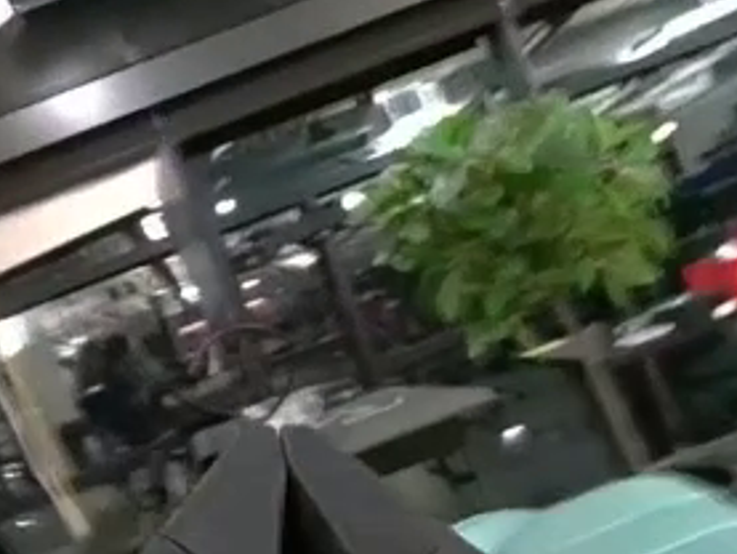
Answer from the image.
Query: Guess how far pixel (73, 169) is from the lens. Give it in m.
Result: 3.72 metres
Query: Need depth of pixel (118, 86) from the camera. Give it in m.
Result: 3.72 metres
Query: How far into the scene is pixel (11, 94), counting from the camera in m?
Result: 3.65 metres
